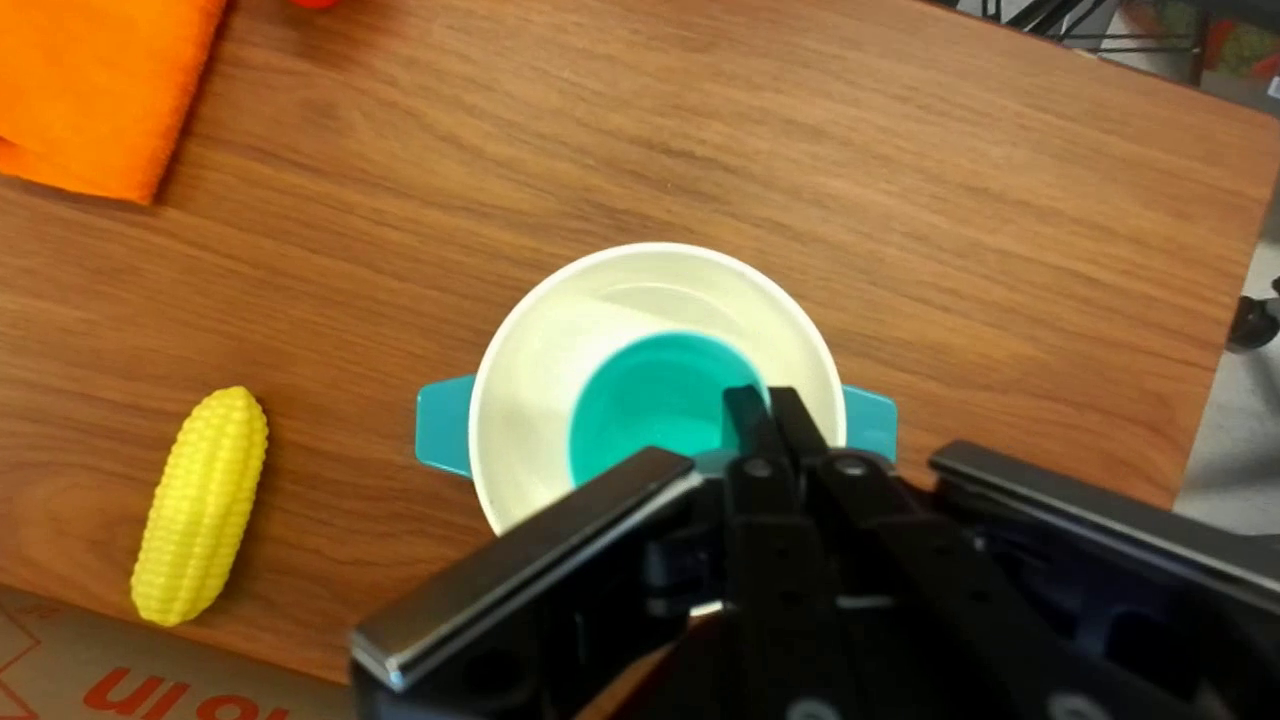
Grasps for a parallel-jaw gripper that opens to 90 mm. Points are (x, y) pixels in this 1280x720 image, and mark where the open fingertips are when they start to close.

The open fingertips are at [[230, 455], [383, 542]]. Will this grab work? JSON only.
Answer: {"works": false, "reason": "finger_hits_object"}

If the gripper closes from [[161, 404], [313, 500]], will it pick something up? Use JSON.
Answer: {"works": true}

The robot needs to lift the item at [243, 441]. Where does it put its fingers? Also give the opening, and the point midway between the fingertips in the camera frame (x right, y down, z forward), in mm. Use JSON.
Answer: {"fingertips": [[133, 475], [316, 507]], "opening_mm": 74, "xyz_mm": [-169, 53, 299]}

